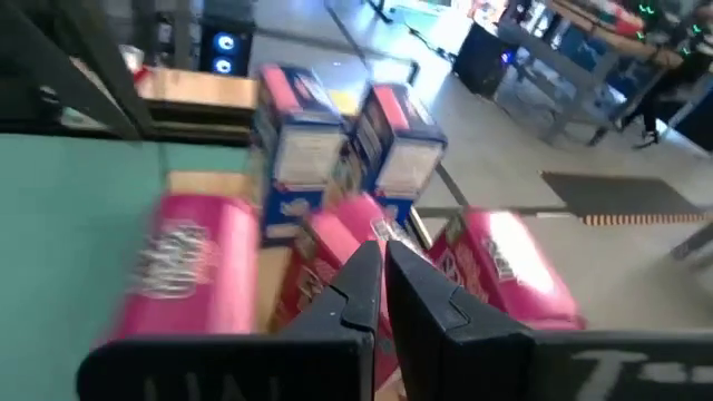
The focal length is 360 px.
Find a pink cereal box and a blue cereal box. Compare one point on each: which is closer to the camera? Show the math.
Pink cereal box: pixel (192, 294), depth ≈ 11.4 cm
Blue cereal box: pixel (298, 127), depth ≈ 21.2 cm
Comparison: 11.4 < 21.2
Closer to the camera: pink cereal box
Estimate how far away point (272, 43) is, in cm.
266.7
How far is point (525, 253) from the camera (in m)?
0.179
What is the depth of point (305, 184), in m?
0.247
